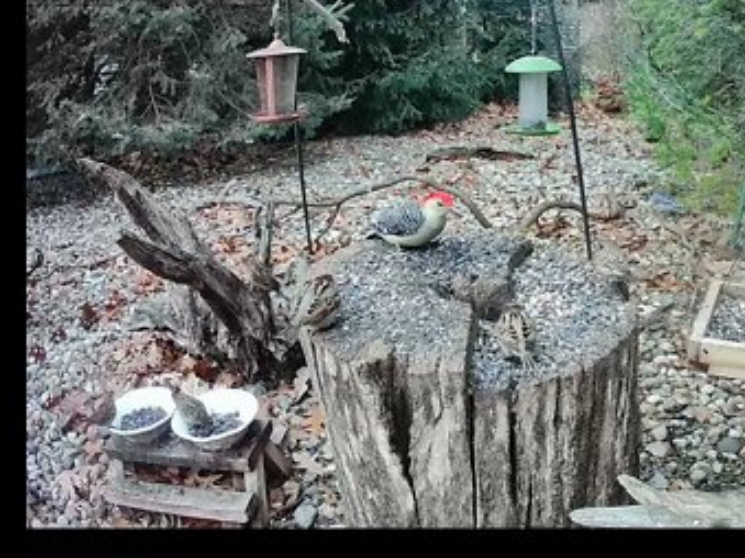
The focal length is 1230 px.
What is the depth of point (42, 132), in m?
2.069
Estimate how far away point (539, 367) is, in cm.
178.0
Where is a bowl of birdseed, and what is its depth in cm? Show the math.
Position in the image: (223, 420)
Edge pixels: (181, 438), (258, 400)
Apparent span = √((258 − 181)² + (438 − 400)²) = 86 px
Physical span ≈ 13.2 cm
Depth = focal length × physical span / apparent span = 1230 × 13.2 / 86 = 188.8 cm
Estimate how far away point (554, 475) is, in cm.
180.1
